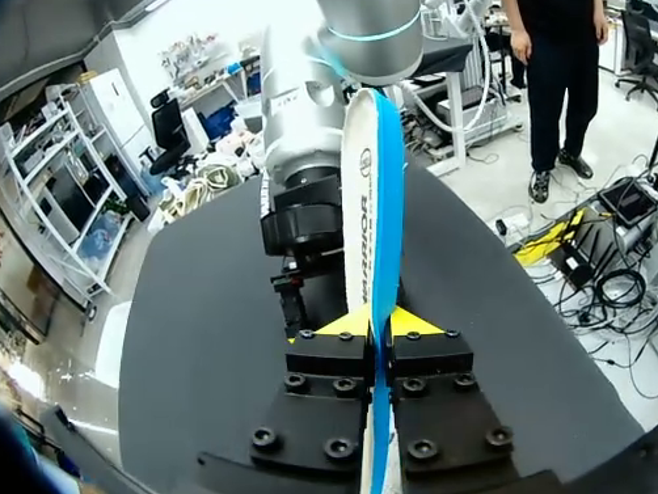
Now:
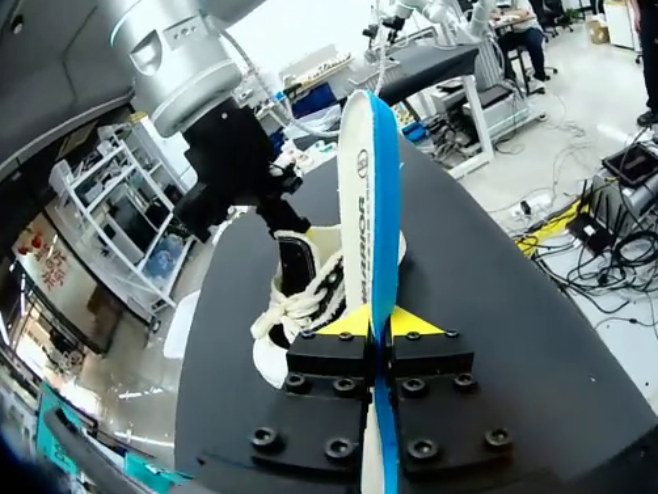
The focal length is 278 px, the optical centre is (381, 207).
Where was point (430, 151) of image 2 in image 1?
hidden
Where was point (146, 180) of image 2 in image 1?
[87, 148]
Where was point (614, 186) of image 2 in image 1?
[607, 223]
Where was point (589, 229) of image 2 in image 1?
[572, 262]
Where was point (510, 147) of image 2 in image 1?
[483, 155]
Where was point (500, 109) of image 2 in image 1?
[478, 112]
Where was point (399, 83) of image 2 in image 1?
hidden
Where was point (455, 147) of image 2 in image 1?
[423, 147]
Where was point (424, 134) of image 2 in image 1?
hidden
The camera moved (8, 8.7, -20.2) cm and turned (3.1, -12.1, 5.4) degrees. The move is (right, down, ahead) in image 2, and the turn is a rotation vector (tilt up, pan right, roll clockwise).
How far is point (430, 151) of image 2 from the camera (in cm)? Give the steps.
Match in image 1: hidden, so can't triangulate
Depth by eye ≈ 209.9 cm
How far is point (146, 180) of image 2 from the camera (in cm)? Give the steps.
Match in image 1: (87, 148)
Lens distortion: too large to triangulate
Depth by eye ≈ 250.8 cm
